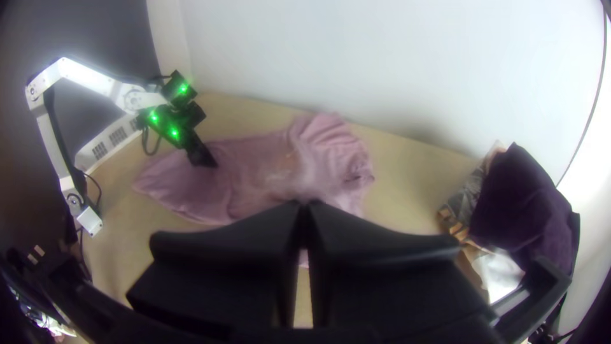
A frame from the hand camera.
### Could you check if point x=345, y=44 is closer to the camera than 400 mm?
no

### Which is closer to where the photo was taken from, point x=400, y=100 or point x=363, y=112?
point x=400, y=100

### For this image, determine the depth of point x=405, y=169.
457 mm

### How far is point x=363, y=112 from point x=305, y=129?
239 mm

### Point x=400, y=100 from point x=345, y=44, distance?
246 mm

### camera to point x=305, y=129 distance pls
605 mm

